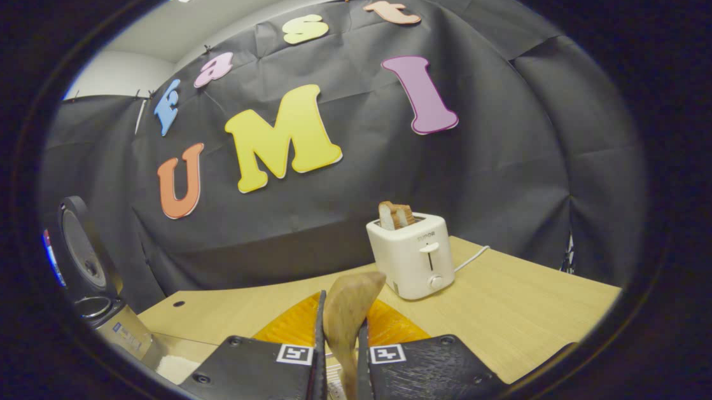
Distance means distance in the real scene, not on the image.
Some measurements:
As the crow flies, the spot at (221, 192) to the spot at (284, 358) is 69 cm.
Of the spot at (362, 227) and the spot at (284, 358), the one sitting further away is the spot at (362, 227).
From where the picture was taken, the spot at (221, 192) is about 60 cm away.
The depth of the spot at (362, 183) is 55 cm.
